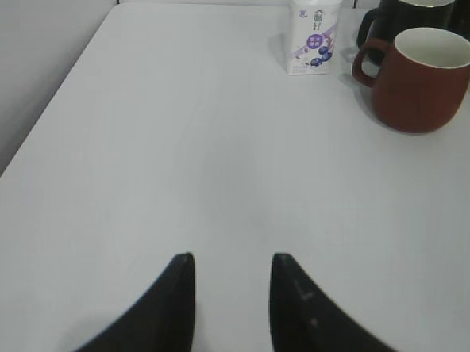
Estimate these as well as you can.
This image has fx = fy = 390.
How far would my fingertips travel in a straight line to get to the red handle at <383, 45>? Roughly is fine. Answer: Approximately 40 centimeters
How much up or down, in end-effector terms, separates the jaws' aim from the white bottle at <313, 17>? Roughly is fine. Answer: Up: 8 centimeters
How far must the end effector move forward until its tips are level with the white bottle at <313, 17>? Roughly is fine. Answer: Approximately 39 centimeters
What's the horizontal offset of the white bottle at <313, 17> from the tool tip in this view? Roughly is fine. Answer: Right: 10 centimeters
